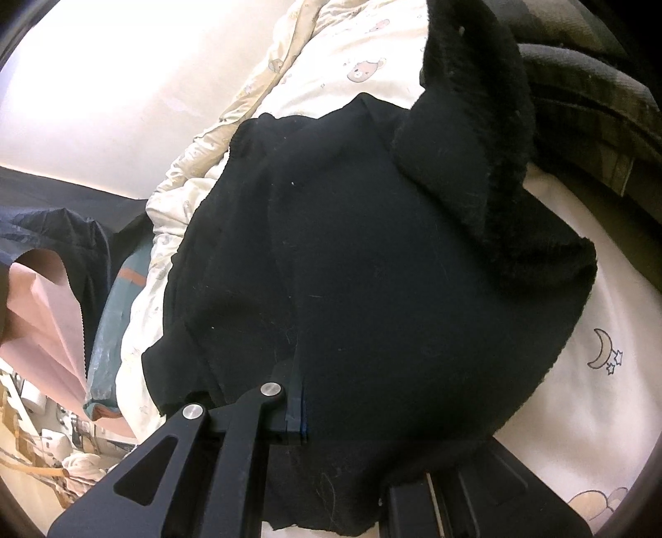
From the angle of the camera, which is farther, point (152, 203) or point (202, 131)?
point (202, 131)

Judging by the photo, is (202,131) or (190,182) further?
(202,131)

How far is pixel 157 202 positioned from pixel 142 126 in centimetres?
65.4

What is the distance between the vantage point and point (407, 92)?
16.5 cm

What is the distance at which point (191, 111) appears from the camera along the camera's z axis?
3.350 ft

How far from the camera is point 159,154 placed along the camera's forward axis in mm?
1061

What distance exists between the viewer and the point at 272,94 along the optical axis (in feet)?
1.85

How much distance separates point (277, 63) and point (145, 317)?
795mm

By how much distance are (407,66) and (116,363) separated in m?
0.72

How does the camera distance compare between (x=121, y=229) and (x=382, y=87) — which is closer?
(x=382, y=87)

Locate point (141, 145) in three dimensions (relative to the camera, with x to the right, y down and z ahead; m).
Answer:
(-0.965, -0.697, 0.982)

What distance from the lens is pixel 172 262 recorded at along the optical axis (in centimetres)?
54.1

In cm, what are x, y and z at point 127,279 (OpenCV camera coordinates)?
(-61.2, 1.5, 63.3)

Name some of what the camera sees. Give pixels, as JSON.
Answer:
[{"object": "dark sleeve", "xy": [54, 232]}, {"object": "rumpled cream quilt", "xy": [199, 174]}]

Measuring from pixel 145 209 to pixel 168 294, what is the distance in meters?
0.59

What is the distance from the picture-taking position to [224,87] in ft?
3.32

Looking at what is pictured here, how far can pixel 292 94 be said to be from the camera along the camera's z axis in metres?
0.38

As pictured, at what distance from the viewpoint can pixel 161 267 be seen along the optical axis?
0.60 meters
